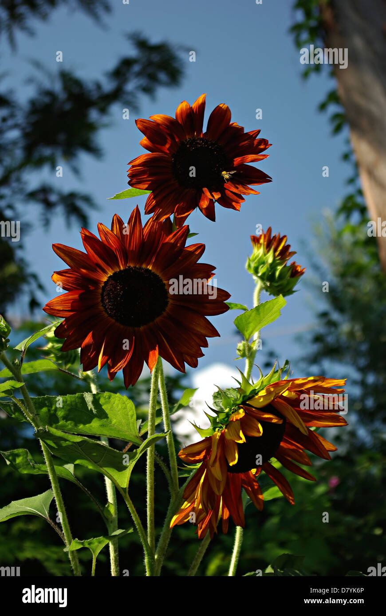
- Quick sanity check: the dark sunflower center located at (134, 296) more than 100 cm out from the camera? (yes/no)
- No.
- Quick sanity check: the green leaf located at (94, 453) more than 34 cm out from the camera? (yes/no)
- Yes.
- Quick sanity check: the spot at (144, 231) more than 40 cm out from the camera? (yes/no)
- Yes.
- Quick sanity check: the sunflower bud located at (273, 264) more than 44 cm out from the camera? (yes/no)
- Yes.
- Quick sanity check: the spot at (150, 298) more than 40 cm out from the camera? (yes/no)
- Yes.
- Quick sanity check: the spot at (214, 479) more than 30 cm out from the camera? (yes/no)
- Yes.
